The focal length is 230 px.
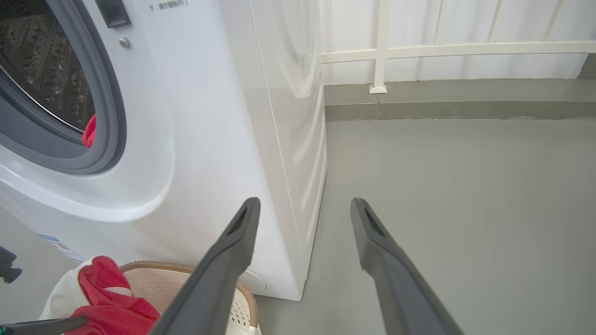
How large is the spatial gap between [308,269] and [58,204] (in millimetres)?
436

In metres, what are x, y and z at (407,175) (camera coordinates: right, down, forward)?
(0.306, 0.026, 0.621)

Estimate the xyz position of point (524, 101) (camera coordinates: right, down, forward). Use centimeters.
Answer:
(76.1, -21.5, 72.0)

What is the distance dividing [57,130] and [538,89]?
1.335 meters

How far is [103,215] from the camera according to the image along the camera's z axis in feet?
1.099

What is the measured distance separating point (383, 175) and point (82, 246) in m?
0.701

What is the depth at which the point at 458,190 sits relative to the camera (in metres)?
0.552

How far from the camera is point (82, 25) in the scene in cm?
16.8

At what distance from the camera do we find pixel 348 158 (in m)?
0.703

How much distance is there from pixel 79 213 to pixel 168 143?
0.849 ft

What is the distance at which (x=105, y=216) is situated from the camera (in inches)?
13.14

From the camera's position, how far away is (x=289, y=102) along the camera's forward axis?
267 millimetres

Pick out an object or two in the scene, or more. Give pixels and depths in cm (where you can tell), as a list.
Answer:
- perforated steel drum (41, 79)
- grey rubber ring (111, 117)
- white railing (381, 46): 78.7 cm

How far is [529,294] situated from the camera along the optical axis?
1.160 feet

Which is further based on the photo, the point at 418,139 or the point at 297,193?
the point at 418,139

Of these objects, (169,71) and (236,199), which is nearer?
(169,71)

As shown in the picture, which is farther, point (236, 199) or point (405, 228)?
point (405, 228)

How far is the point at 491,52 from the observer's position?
736mm
